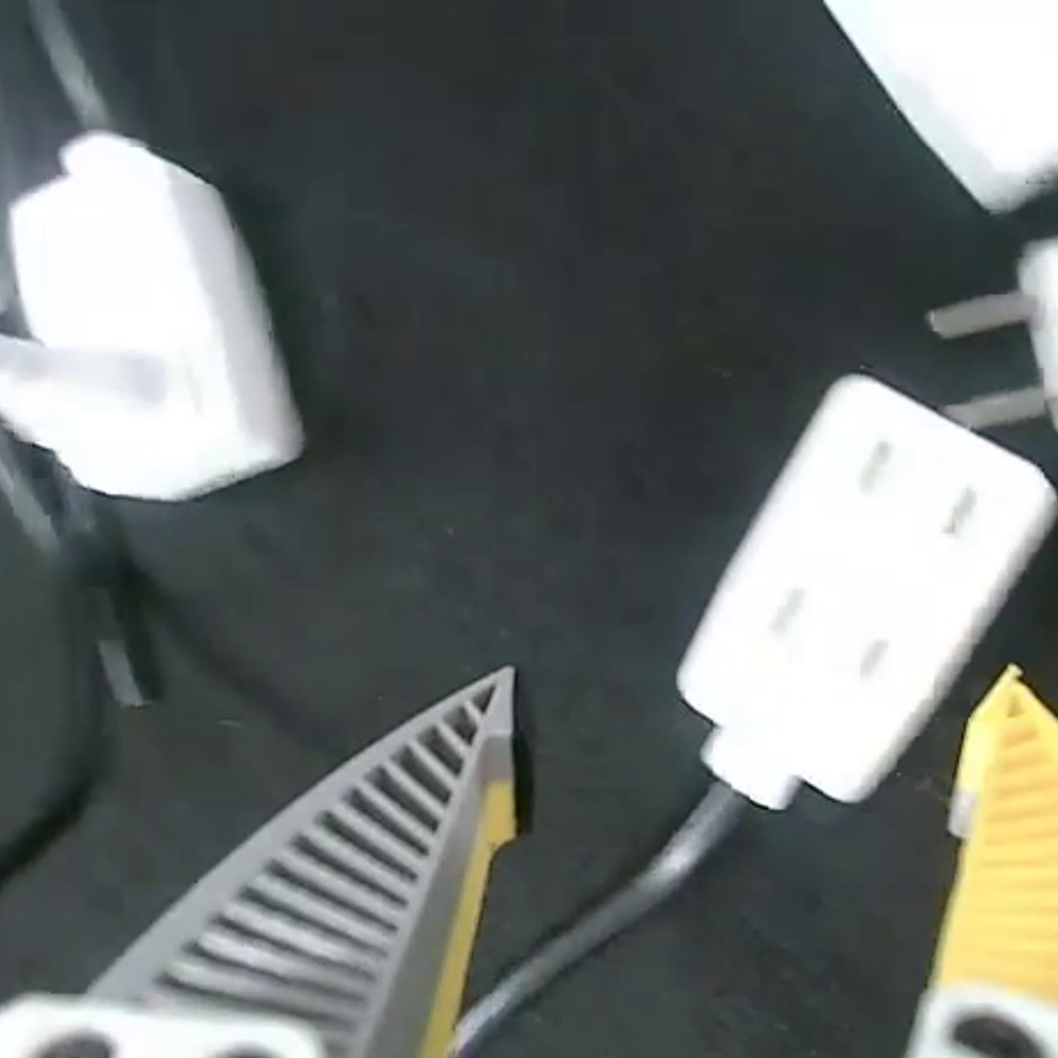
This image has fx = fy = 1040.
Q: Measure longest side of the white two-slot outlet socket. In cm, please.
A: 4.8 centimeters
Q: So how far away from us is the white two-slot outlet socket in this picture? In cm, please.
A: 13.5 centimeters
Q: Tell me how wide the white two-slot outlet socket is. In cm, please.
A: 3.2 centimeters
